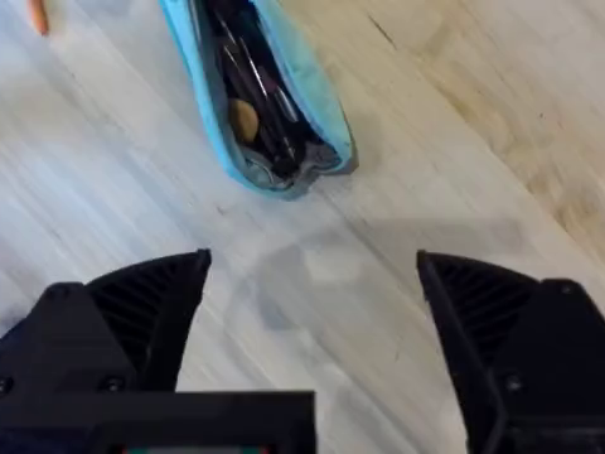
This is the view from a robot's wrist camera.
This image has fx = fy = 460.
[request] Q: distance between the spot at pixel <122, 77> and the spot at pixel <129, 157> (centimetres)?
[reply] Around 7.1 centimetres, point to point.
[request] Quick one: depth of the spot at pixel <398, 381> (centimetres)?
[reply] About 41.1 centimetres.
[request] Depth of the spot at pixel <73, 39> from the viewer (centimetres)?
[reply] That's 41.7 centimetres.
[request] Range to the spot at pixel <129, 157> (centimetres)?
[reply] It's roughly 41.8 centimetres from the lens.
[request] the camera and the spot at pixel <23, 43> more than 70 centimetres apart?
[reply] No.
